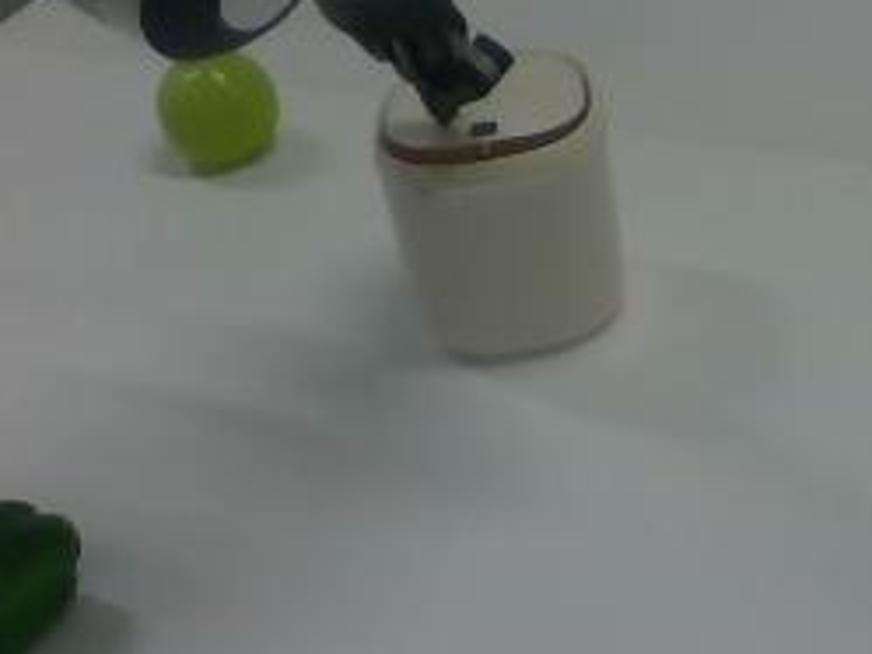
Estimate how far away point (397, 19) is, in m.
1.045
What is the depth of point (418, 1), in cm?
104.3
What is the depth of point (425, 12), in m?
1.053
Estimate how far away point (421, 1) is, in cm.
104.5
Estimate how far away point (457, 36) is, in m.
1.082
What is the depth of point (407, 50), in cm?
109.0
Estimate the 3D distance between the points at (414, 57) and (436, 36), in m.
0.033
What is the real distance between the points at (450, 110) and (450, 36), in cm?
9.6
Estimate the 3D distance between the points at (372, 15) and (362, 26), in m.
0.011
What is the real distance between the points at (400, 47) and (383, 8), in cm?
5.3
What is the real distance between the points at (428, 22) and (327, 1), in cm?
5.2
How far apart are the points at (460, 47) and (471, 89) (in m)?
0.022
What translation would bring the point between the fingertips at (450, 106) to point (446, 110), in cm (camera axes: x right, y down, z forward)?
0.0, 0.3, -1.6
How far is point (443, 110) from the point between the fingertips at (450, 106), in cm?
1.7
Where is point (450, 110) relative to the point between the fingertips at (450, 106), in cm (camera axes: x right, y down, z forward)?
0.2, 0.3, -2.0
